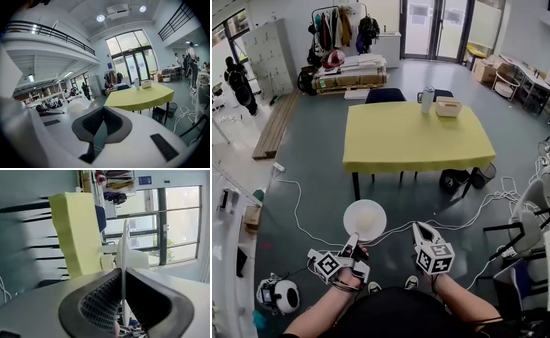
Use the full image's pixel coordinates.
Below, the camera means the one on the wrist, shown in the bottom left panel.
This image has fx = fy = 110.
Query: If I'm looking through this camera, how far away is the table near (73, 230)?
A: 71 centimeters
B: 109 centimeters
Result: A: 71 centimeters
Query: Need depth of the point at (84, 221) from the camera.
A: 91 centimeters
B: 30 centimeters
C: 63 centimeters
D: 43 centimeters
Result: A: 91 centimeters
Query: What depth would a depth sensor at the camera report for the point at (117, 206)?
A: 243 centimeters
B: 373 centimeters
Result: B: 373 centimeters
Query: Which is closest to the camera between the point at (35, 187) and the point at (105, 186)?
A: the point at (35, 187)
B: the point at (105, 186)
Result: A: the point at (35, 187)
Query: Need depth of the point at (128, 180) from the camera.
A: 71 centimeters
B: 138 centimeters
C: 266 centimeters
Result: C: 266 centimeters
Query: Let me know the depth of the point at (105, 199).
A: 160 centimeters
B: 314 centimeters
Result: B: 314 centimeters
